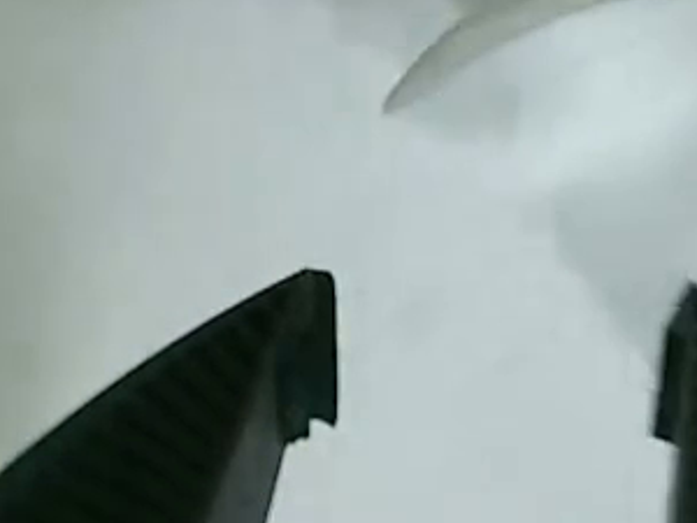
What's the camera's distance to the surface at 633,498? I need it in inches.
8.2
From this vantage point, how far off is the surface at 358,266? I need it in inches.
7.2
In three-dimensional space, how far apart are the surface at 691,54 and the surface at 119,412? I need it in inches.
3.8
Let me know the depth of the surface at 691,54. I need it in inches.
5.9
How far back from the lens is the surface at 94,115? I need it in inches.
6.8
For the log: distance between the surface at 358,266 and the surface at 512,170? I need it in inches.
1.3
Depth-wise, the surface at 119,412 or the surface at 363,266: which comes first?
surface at 119,412
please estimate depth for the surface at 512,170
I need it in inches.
6.6
